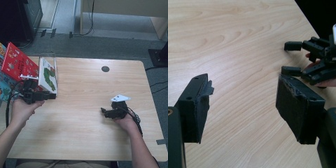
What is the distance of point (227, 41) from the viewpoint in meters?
0.303

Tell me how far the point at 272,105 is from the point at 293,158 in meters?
0.101

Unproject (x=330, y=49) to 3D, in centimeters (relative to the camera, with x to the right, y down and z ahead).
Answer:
(15.0, -6.7, 32.0)

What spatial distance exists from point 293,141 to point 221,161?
6.17 inches

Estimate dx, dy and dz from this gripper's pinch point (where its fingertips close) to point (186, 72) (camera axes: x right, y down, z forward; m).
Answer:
(-0.095, -0.020, 0.115)

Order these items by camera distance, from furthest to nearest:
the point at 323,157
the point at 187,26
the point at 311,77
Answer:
the point at 311,77
the point at 187,26
the point at 323,157

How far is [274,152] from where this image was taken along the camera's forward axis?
0.272m

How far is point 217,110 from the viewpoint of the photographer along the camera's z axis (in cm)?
23.6

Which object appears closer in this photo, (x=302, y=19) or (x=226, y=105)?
(x=226, y=105)

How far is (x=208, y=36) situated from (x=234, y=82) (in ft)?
0.331

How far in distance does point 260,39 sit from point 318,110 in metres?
0.315

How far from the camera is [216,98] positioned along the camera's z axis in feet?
0.796

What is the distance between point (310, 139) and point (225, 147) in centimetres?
16.8

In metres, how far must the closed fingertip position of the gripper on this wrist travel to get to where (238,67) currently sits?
0.187

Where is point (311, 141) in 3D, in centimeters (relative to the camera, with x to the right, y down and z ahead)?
(3.0, 3.0, 8.4)

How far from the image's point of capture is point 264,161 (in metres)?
0.254

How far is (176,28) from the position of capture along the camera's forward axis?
245mm

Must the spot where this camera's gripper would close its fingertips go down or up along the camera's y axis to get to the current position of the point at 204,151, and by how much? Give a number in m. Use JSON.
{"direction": "down", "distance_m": 0.092}

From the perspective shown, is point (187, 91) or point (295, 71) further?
point (295, 71)

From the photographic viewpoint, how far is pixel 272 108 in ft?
1.010

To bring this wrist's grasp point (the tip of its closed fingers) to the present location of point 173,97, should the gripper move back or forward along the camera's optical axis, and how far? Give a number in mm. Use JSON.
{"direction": "forward", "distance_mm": 90}

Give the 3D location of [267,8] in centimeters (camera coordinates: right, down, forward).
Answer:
(4.3, -21.6, 44.3)

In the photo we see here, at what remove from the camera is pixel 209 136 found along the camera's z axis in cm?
21.4

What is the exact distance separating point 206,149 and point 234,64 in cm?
15.8

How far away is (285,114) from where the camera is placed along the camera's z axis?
3.87 inches

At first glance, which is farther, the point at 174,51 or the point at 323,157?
the point at 174,51

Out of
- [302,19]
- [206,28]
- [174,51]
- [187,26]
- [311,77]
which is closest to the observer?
[174,51]
